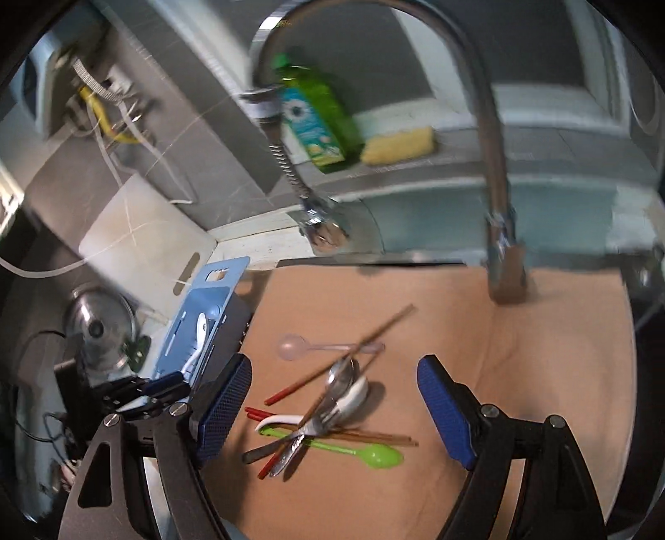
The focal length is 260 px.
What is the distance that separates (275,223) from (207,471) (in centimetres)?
52.4

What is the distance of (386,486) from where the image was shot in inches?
6.75

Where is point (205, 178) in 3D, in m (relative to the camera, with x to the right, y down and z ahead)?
(-0.301, -0.223, 0.532)

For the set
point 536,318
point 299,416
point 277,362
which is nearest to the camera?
point 536,318

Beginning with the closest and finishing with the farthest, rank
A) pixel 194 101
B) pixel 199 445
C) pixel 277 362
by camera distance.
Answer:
pixel 199 445 < pixel 277 362 < pixel 194 101

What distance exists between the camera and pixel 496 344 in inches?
8.13

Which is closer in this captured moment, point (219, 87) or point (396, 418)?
point (396, 418)

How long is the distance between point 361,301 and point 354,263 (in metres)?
0.102

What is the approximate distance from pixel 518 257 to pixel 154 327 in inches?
35.40

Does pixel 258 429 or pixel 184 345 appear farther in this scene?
pixel 184 345

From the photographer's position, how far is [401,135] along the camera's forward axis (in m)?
0.392

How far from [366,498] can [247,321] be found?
34.2 centimetres

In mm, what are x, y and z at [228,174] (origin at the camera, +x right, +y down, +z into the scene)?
(-227, -214, 506)

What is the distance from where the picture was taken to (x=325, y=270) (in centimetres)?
39.4

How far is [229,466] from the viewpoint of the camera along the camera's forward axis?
255 millimetres

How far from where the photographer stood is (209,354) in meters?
0.346

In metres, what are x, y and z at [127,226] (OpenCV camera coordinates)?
(-0.549, -0.129, 0.521)

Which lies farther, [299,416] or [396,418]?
[299,416]

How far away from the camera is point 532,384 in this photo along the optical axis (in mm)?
164

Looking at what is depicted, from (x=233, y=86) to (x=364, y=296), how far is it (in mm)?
512

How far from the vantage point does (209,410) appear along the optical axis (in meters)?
0.070

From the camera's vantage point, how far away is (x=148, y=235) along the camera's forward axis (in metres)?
0.572

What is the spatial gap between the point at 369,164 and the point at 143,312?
836mm
